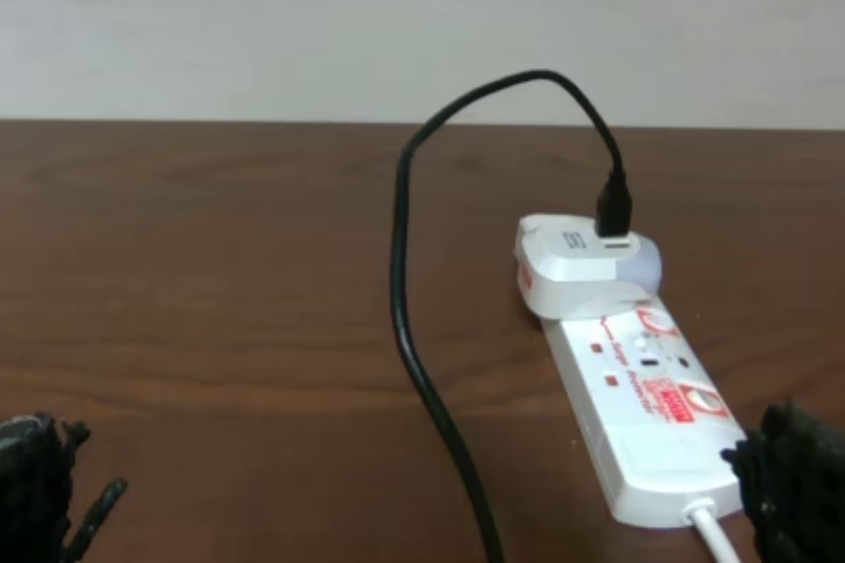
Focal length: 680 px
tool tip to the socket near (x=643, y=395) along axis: 17.2 centimetres
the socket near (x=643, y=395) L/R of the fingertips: right
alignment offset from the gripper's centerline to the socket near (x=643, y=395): right: 11.0 centimetres; down: 12.0 centimetres
